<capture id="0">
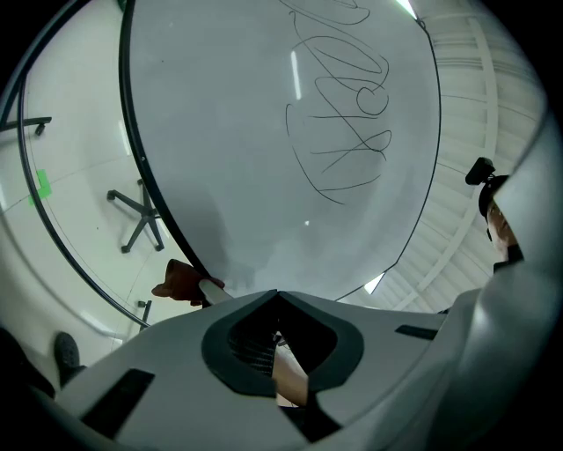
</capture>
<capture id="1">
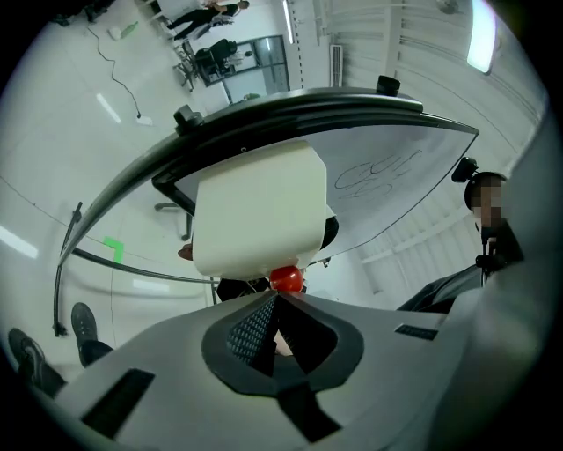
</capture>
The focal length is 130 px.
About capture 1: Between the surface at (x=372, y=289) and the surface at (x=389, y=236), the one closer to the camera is the surface at (x=389, y=236).
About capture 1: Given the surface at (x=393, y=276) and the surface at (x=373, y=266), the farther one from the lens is the surface at (x=373, y=266).
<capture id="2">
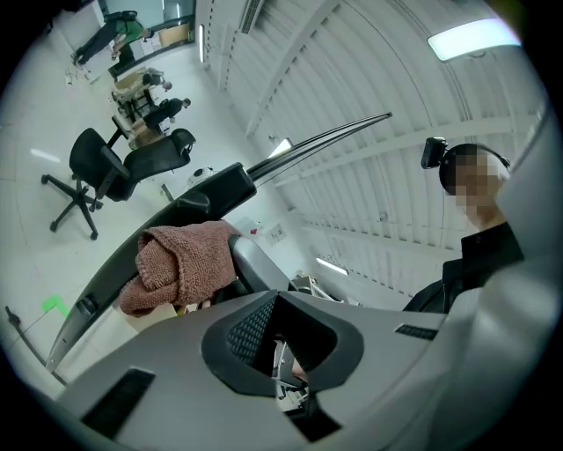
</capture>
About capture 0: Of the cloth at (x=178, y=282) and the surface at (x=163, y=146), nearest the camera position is the surface at (x=163, y=146).
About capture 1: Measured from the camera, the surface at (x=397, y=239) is 189.6 centimetres away.
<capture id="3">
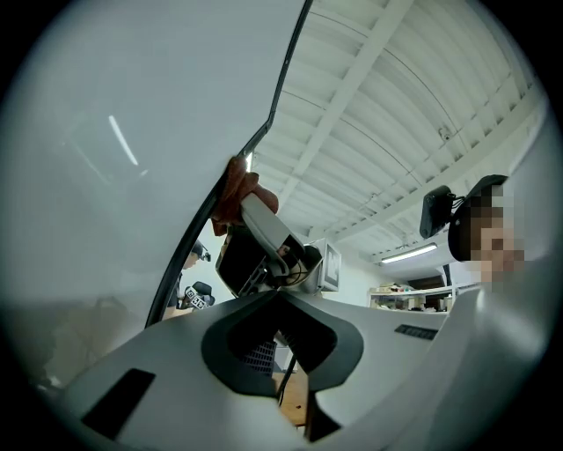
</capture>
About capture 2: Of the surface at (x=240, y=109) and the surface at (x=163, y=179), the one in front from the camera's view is the surface at (x=163, y=179).
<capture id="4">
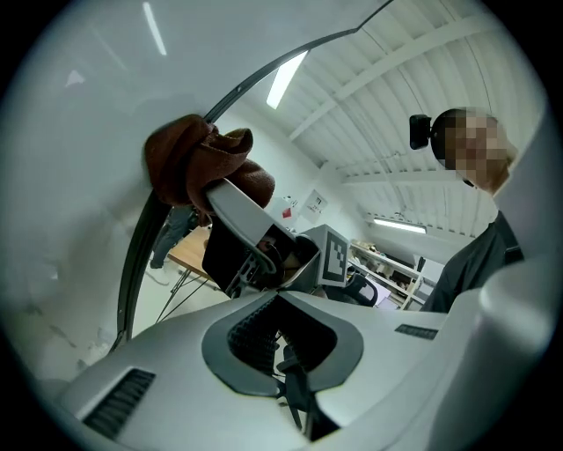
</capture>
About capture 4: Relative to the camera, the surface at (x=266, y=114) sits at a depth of 211.0 centimetres.
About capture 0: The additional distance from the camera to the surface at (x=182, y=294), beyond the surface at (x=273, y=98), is 4.4 centimetres.
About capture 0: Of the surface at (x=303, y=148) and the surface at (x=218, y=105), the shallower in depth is the surface at (x=218, y=105).
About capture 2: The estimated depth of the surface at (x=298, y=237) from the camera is 418.9 centimetres.
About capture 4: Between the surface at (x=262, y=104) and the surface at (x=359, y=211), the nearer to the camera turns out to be the surface at (x=262, y=104).
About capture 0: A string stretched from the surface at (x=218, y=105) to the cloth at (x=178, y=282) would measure 28.3 centimetres.
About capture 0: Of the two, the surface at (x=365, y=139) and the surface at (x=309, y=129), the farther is the surface at (x=365, y=139).
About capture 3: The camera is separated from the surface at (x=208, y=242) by 217.5 centimetres.
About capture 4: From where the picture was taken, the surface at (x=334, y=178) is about 276.5 centimetres away.
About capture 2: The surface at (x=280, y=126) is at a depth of 229.2 centimetres.
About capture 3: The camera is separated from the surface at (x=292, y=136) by 123.7 centimetres.
